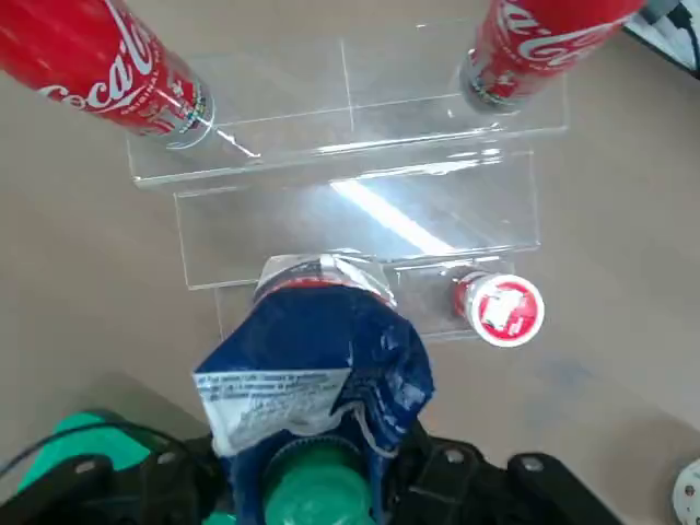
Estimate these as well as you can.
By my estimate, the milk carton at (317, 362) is 4 in from the camera.
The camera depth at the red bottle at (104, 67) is 7 in.
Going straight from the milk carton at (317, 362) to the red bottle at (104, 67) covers 6 in.
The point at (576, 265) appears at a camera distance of 17 in.
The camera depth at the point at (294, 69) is 11 in.
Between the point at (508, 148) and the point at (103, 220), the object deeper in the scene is the point at (103, 220).
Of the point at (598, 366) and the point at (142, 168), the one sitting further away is the point at (598, 366).
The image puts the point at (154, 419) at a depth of 18 in.
